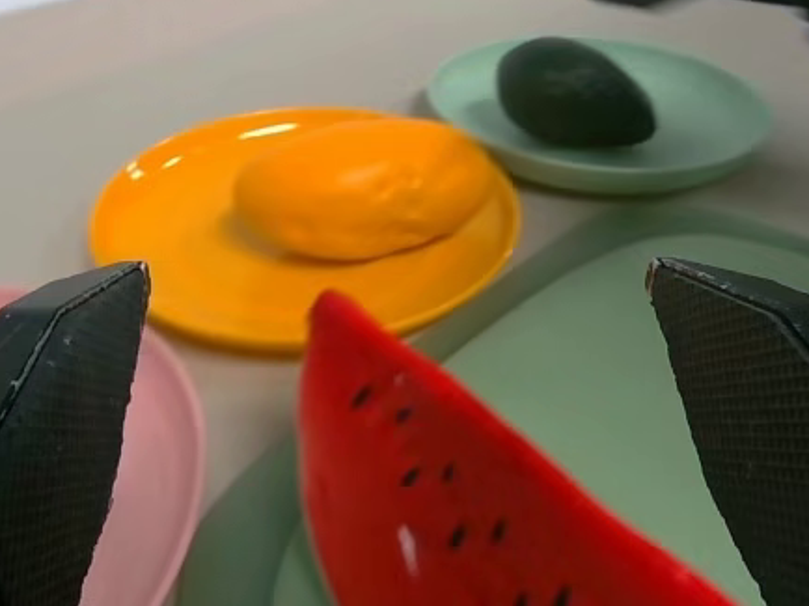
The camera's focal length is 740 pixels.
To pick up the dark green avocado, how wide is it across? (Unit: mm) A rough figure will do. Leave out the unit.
78
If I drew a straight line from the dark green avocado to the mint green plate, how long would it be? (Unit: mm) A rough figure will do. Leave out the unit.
101
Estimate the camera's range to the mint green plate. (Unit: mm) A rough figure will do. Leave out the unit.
423
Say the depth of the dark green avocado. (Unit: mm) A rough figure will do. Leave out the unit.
380
